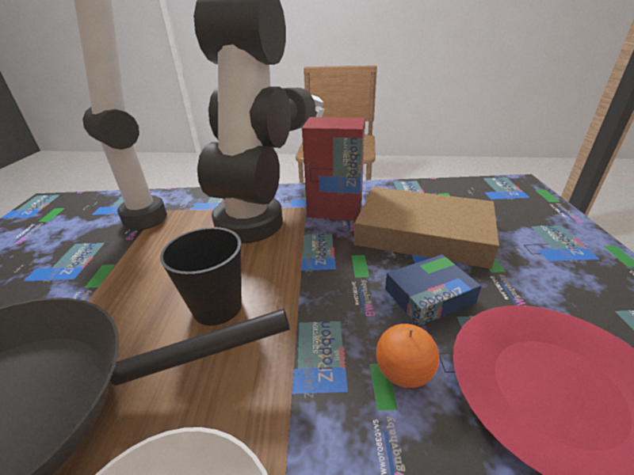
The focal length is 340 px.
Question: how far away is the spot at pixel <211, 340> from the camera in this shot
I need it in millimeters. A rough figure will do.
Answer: 325 mm.

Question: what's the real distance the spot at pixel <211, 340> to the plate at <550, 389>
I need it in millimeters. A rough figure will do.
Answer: 331 mm.

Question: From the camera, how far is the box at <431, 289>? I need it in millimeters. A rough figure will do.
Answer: 418 mm.

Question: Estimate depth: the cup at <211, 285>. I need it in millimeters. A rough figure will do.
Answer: 374 mm.

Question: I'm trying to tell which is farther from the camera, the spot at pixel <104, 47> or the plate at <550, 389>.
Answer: The spot at pixel <104, 47>.

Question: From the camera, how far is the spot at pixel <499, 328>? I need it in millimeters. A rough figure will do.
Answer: 389 mm.

